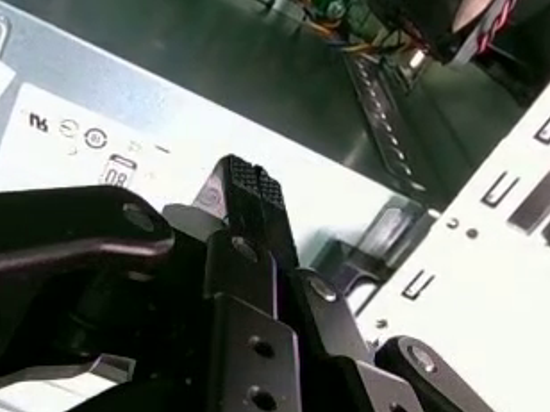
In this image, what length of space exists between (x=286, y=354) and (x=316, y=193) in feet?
0.415

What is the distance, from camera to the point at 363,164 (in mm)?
226

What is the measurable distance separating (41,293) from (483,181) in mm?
137

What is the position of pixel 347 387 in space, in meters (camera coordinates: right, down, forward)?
(0.010, 0.025, 0.097)

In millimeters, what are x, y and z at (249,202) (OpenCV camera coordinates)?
(-6, -1, 148)

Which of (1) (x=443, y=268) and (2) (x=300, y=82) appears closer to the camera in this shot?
(1) (x=443, y=268)

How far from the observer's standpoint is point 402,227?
22.5cm

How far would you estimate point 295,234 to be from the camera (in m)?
0.225

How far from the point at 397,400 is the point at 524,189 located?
0.122m

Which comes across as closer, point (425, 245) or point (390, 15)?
point (425, 245)

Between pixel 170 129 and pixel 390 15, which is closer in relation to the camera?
pixel 170 129

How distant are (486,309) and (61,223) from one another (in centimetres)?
38.7

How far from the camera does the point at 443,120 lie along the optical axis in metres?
0.273

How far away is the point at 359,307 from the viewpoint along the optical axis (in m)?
0.225

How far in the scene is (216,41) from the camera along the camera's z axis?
0.822ft

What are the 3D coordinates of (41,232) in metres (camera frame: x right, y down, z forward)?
(-0.033, 0.004, 0.096)

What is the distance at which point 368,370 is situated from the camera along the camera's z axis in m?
0.102

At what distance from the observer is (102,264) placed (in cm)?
10.3

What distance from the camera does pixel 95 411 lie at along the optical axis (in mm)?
79

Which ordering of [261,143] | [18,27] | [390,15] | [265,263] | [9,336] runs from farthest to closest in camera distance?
[390,15] > [261,143] > [18,27] > [265,263] > [9,336]

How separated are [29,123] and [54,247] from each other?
0.389 feet

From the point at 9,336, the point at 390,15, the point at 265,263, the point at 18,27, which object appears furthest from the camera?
the point at 390,15

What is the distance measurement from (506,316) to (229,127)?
0.305 meters
